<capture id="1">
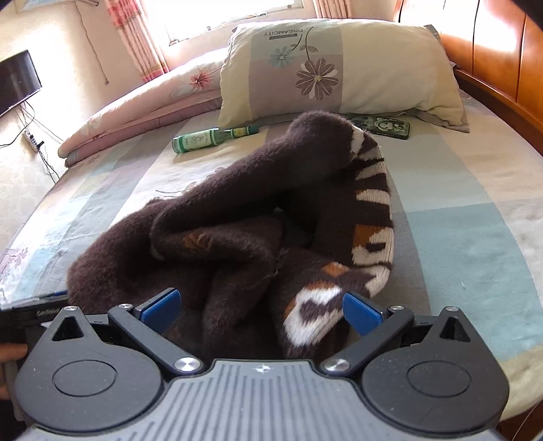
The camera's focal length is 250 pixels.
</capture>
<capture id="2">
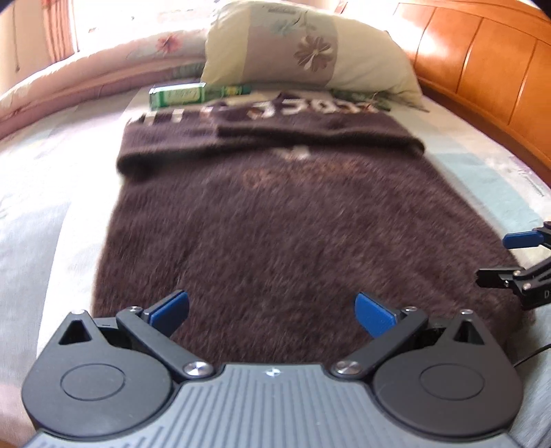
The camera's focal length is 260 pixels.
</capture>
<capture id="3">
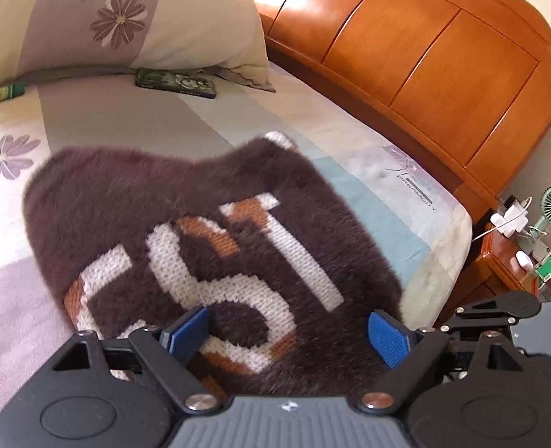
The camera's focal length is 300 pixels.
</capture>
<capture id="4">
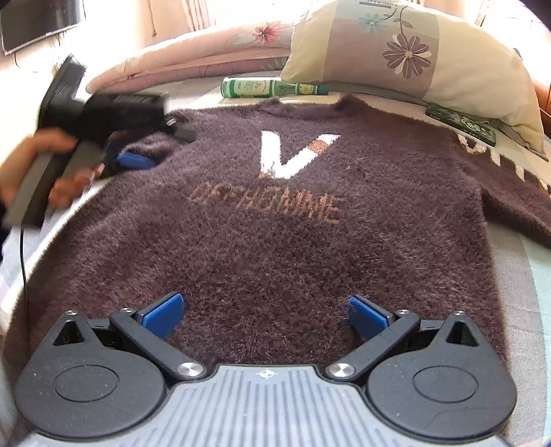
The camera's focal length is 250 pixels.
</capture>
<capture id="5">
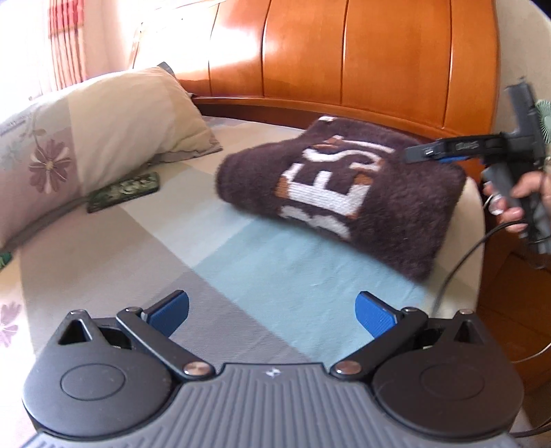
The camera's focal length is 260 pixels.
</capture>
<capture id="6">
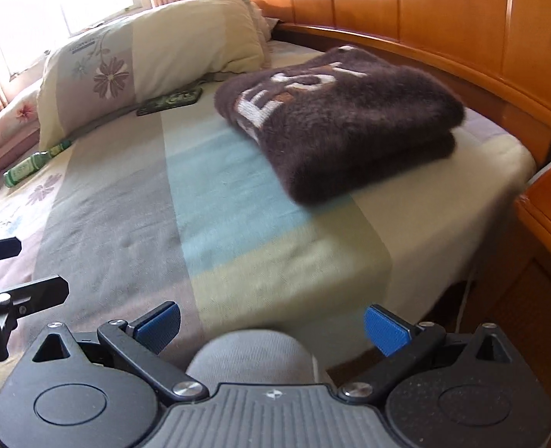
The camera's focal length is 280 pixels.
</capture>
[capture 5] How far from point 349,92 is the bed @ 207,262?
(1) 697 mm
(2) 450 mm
2
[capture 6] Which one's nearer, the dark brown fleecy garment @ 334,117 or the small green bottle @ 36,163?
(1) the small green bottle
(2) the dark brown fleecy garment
2
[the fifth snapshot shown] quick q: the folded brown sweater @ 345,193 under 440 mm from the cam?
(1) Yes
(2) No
1
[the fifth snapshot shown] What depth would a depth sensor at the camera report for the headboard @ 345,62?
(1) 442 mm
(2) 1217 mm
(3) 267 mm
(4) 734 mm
1
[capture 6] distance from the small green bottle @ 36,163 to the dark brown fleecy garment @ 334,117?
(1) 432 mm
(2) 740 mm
2
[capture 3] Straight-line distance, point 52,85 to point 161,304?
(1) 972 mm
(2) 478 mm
2
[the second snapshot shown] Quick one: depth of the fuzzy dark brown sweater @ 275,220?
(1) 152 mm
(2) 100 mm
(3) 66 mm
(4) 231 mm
4
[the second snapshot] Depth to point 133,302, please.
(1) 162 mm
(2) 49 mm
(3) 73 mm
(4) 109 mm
1
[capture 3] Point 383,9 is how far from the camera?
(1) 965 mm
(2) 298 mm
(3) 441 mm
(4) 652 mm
4
